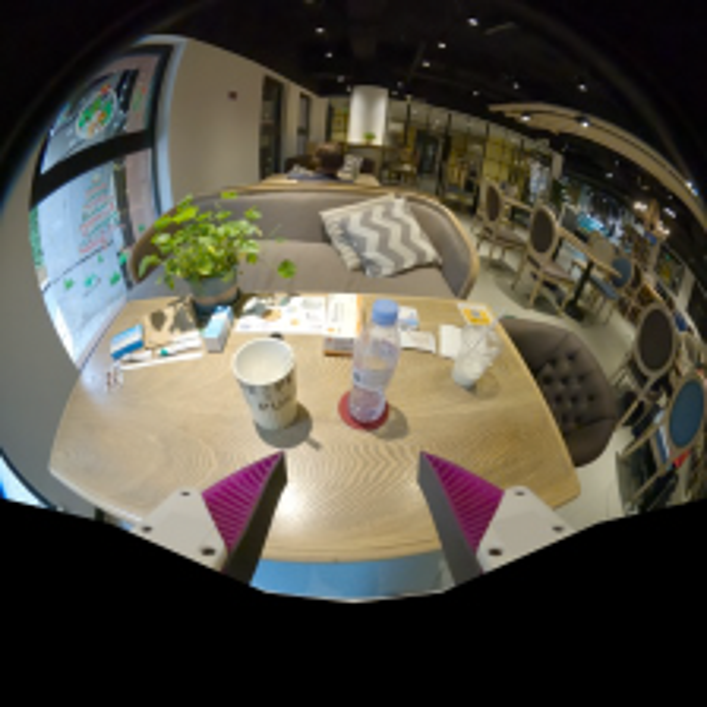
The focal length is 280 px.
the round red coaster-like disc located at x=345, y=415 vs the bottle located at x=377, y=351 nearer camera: the bottle
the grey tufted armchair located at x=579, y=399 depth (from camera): 71 cm
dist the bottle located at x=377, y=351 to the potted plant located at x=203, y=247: 45 cm
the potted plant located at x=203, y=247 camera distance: 50 cm
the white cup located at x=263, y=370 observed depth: 42 cm
